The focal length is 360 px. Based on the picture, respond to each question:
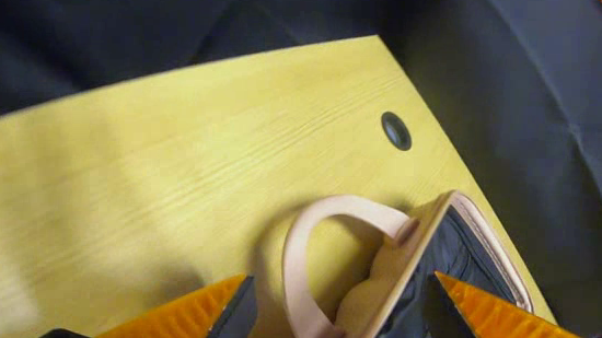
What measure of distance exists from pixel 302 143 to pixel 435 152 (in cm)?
22.6

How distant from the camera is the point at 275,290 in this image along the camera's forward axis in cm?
18.8

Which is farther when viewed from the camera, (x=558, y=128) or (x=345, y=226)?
(x=558, y=128)

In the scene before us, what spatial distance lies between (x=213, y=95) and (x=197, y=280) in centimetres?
12.6

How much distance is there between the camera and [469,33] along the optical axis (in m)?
0.37

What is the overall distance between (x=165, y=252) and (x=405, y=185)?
24.2cm

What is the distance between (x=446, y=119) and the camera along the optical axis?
18.10 inches

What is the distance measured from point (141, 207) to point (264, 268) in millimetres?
77

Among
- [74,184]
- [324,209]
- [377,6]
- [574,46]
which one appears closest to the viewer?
[74,184]

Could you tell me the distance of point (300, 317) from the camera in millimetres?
153

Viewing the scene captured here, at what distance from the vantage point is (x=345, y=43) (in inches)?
13.95

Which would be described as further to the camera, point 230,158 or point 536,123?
point 536,123

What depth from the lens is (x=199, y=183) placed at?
0.19 meters

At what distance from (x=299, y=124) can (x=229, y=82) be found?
64 mm

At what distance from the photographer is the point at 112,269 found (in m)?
0.14

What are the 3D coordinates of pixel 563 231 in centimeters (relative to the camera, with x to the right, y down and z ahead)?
(41.7, 13.0, 43.8)

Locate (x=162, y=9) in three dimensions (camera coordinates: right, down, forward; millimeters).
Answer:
(-197, -237, 399)

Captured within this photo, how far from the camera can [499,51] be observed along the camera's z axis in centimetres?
36.2

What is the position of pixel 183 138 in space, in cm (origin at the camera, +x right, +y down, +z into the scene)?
(-6.7, -1.8, 18.9)

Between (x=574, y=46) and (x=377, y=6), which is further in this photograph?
(x=377, y=6)

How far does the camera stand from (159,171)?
0.566 ft

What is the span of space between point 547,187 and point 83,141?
0.54 m

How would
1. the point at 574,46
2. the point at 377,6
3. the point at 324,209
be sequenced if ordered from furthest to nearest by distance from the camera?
the point at 377,6, the point at 574,46, the point at 324,209
